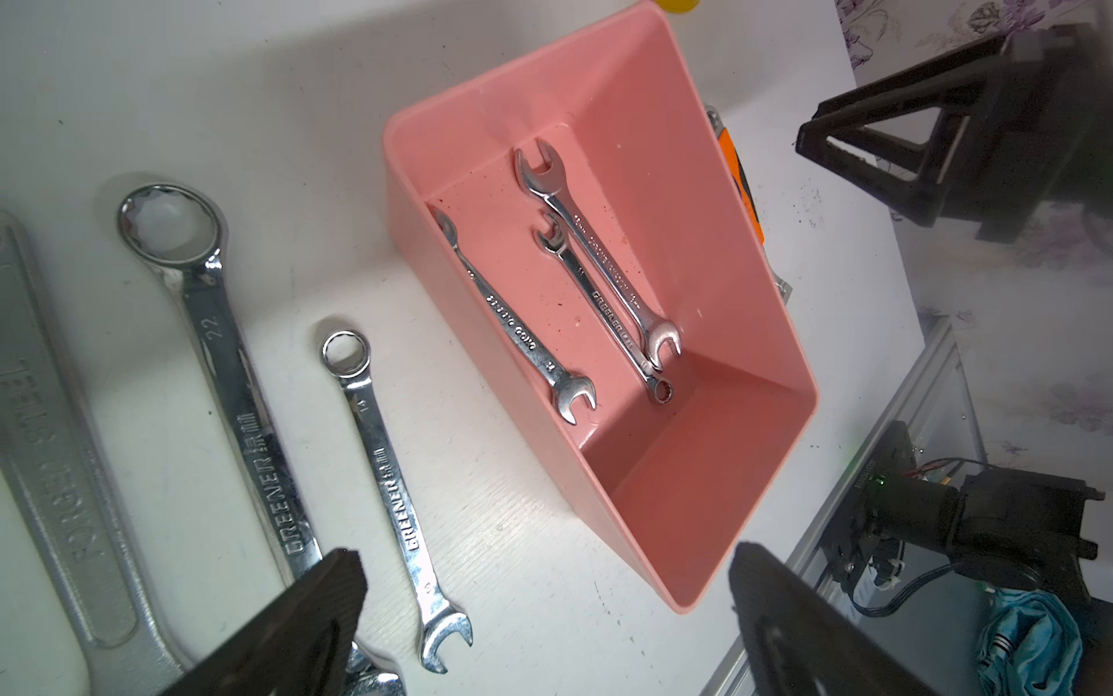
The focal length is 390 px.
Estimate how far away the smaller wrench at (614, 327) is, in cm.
27.2
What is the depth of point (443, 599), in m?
0.209
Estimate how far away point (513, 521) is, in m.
0.232
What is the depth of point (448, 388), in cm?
21.5
